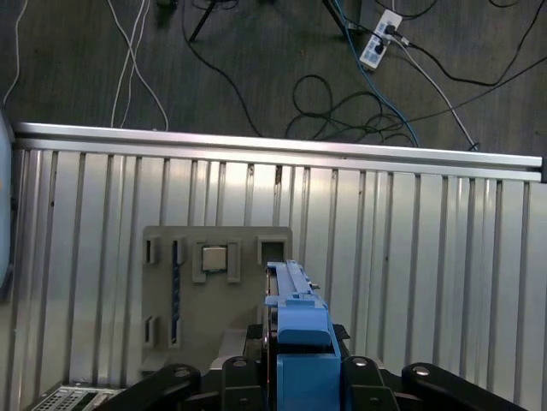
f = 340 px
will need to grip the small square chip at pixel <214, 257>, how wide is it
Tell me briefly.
It measures about 33 mm.
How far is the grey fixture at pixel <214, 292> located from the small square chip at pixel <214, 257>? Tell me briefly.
About 50 mm.
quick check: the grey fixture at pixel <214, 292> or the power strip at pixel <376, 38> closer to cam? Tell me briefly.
The grey fixture is closer.
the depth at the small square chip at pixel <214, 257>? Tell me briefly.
The camera is 459 mm from the small square chip at pixel <214, 257>.
